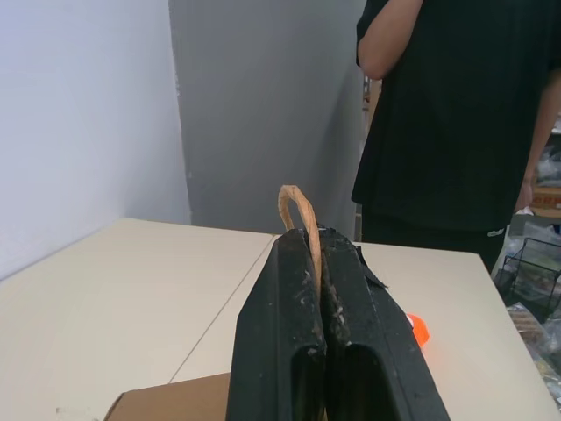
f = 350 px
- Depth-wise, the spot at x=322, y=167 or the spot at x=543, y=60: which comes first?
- When the spot at x=322, y=167 and the spot at x=543, y=60 are compared by distance to the camera, the closer is the spot at x=543, y=60.
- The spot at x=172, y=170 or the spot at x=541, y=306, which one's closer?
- Of the spot at x=541, y=306 and the spot at x=172, y=170, the camera is closer to the spot at x=172, y=170.
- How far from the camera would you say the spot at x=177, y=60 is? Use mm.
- Looking through the camera, the spot at x=177, y=60 is about 907 millimetres away.
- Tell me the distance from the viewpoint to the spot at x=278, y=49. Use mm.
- The spot at x=278, y=49 is at a depth of 863 millimetres.
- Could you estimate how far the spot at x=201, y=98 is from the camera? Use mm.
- From the lens, the spot at x=201, y=98 is about 933 millimetres away.
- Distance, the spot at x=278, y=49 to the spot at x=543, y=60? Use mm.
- The distance separating the spot at x=278, y=49 and the spot at x=543, y=60 is roughly 561 millimetres.
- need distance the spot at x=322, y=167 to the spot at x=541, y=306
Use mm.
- The actual distance between the spot at x=322, y=167 and the spot at x=541, y=306 is close to 974 millimetres.
